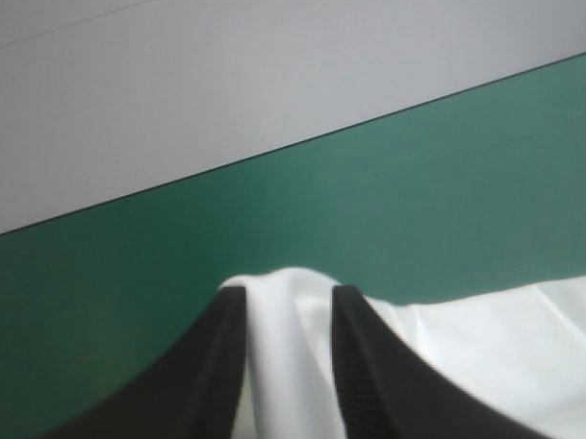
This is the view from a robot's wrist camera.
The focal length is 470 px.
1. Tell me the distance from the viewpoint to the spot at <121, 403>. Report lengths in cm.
It's roughly 7.0 cm from the lens.
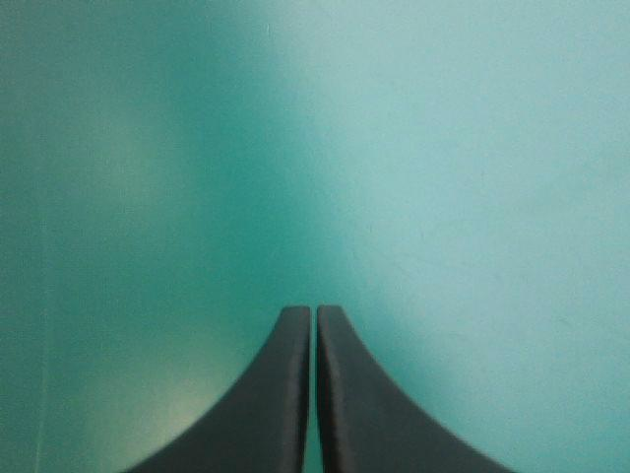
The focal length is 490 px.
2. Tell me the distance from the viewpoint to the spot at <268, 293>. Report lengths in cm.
It's roughly 30.6 cm from the lens.
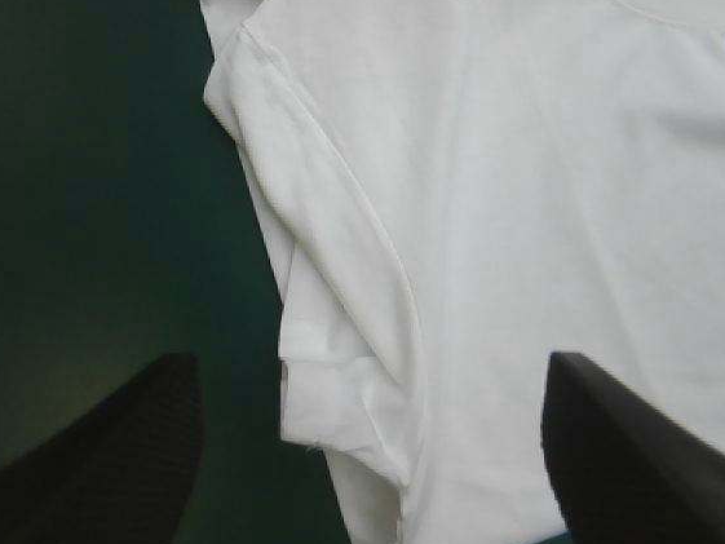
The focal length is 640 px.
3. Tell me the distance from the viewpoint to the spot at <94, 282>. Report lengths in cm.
It's roughly 31.5 cm from the lens.
